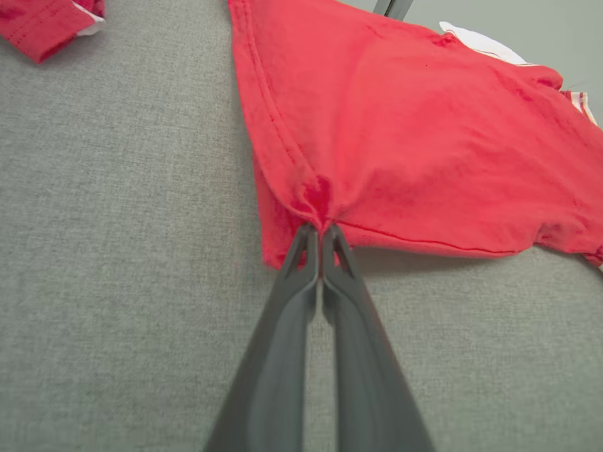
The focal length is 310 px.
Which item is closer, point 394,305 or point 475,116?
point 394,305

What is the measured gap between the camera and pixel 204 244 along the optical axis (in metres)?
0.148

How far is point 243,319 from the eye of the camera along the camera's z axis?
5.49 inches

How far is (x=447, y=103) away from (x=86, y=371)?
27.8cm

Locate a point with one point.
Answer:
(318, 219)

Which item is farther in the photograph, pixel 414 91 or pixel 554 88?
pixel 554 88

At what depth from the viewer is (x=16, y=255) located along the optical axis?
12.5 cm

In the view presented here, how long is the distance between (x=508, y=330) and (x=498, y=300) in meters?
0.018

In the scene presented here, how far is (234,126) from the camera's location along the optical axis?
0.603ft

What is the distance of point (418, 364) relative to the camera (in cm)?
15.5

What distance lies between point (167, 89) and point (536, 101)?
0.334m

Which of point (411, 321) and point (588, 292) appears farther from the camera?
point (588, 292)

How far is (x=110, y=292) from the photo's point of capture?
0.129 m

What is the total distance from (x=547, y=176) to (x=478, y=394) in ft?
0.589

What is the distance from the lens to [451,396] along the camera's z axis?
0.508 feet

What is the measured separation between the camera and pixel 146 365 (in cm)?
12.4

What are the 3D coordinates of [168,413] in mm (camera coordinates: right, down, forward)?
(-52, 73, 121)

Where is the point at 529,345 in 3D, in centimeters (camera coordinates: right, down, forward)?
(13.6, 7.2, 17.8)
